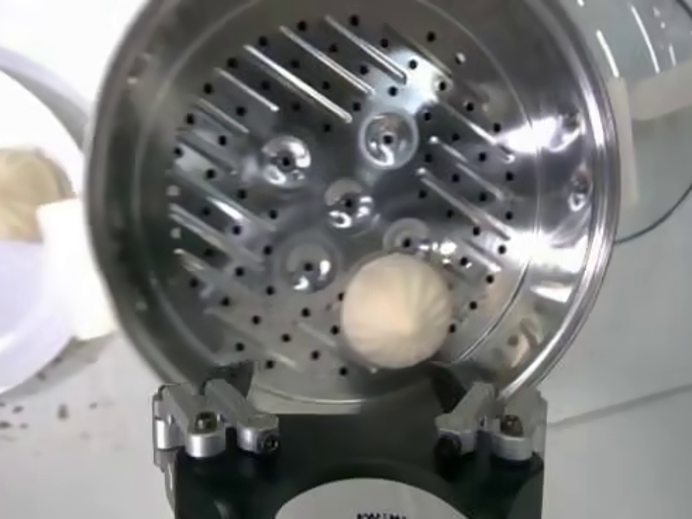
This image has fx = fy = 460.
The camera sees the spot at pixel (195, 213) at a depth of 305 millimetres.
Of the spot at pixel (9, 137) and the spot at pixel (357, 258), the one farther from the camera is the spot at pixel (9, 137).
Seen from the camera, the spot at pixel (90, 31) lies at a depth of 406 millimetres.
The estimated depth of the spot at pixel (285, 454) from the camera is 138 millimetres.
Comparing how far the spot at pixel (523, 244) and the spot at pixel (574, 368) are from the camera, the farther is the spot at pixel (574, 368).
The estimated distance from the spot at pixel (574, 368) to the spot at pixel (195, 213) is 471 millimetres.
